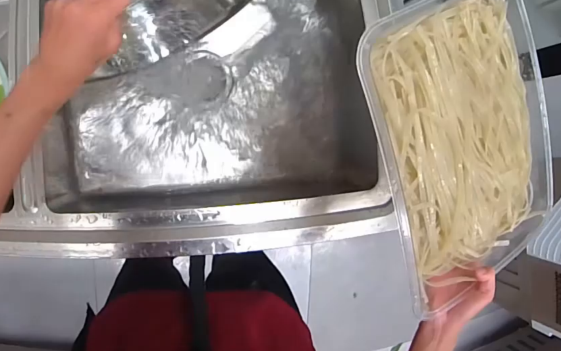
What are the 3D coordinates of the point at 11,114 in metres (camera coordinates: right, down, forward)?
(-0.218, -0.045, 0.286)

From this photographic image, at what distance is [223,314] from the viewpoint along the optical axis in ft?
1.572

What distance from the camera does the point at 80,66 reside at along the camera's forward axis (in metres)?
0.303

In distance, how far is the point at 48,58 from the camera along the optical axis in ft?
0.975

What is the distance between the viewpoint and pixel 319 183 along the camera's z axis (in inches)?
32.22

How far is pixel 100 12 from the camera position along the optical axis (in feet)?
0.955

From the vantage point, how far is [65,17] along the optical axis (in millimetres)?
287

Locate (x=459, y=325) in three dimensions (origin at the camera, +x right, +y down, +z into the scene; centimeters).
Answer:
(21.8, 17.8, 43.2)

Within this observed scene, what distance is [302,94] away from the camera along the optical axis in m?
0.769

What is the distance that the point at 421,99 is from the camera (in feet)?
1.216

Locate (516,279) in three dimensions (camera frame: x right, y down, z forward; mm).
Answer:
(909, 417, 1341)

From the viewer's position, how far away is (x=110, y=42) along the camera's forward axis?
320 millimetres
